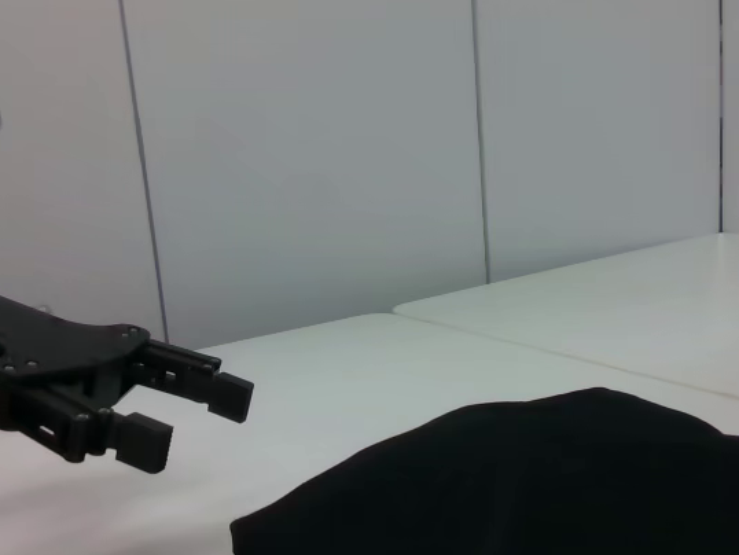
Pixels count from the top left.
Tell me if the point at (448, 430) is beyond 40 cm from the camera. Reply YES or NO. YES
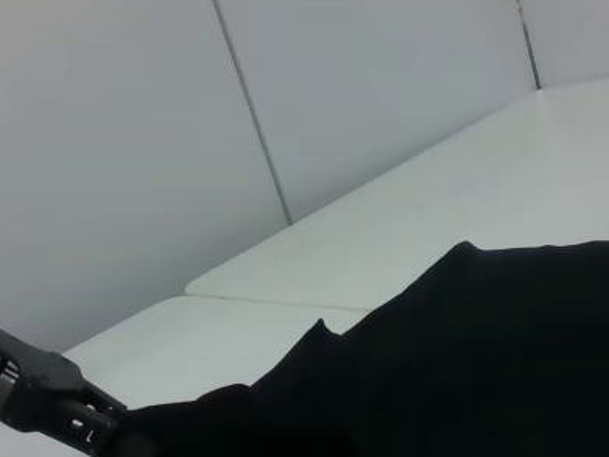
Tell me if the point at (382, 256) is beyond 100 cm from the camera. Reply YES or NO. NO
